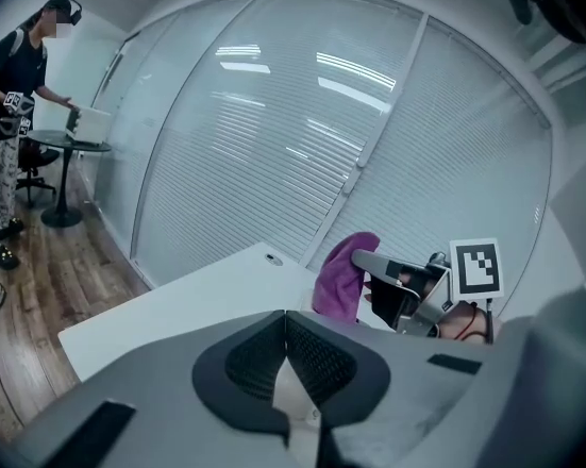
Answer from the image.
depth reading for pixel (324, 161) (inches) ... 22
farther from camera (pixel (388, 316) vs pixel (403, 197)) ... pixel (403, 197)
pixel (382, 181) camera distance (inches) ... 21
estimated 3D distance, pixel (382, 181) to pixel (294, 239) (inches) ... 16
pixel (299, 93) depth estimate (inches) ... 21
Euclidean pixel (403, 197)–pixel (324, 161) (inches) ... 13
